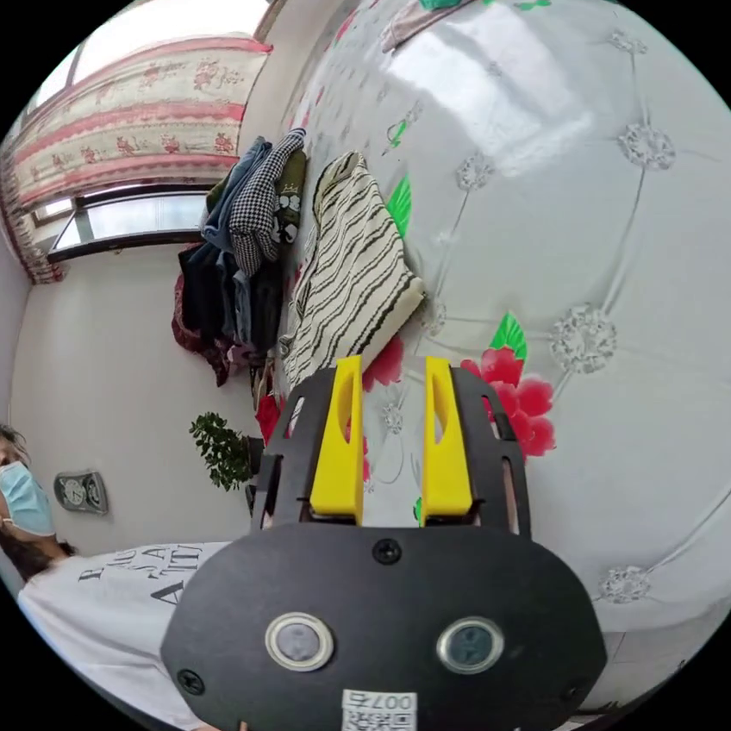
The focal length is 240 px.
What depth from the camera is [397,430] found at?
0.262 m

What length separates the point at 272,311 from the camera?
0.930 metres

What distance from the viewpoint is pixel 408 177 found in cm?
20.1

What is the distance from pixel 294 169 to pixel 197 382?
4.800 ft

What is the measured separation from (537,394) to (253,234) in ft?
2.531

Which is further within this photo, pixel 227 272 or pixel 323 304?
pixel 227 272

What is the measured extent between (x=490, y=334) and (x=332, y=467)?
0.447 ft

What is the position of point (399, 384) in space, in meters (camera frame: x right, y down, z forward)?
(0.036, 0.021, 0.255)

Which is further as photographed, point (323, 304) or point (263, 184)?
point (263, 184)

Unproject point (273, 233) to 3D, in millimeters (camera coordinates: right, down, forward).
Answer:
(-287, -403, 649)

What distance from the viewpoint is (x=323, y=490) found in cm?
6.4

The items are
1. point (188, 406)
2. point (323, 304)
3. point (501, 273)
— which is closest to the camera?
point (501, 273)

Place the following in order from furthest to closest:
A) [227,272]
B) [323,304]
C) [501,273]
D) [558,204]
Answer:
[227,272] > [323,304] > [501,273] > [558,204]

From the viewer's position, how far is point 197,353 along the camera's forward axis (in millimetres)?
1488

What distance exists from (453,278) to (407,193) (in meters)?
0.113

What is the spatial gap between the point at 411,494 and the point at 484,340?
18.6 centimetres

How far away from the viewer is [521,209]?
11.3 centimetres

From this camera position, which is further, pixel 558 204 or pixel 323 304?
pixel 323 304

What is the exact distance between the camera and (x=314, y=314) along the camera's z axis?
43.0 cm

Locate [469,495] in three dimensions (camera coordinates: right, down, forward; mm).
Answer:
(29, 37, 59)

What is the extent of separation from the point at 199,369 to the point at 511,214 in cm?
185.4

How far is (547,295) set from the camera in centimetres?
11.1

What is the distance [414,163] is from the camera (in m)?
0.190
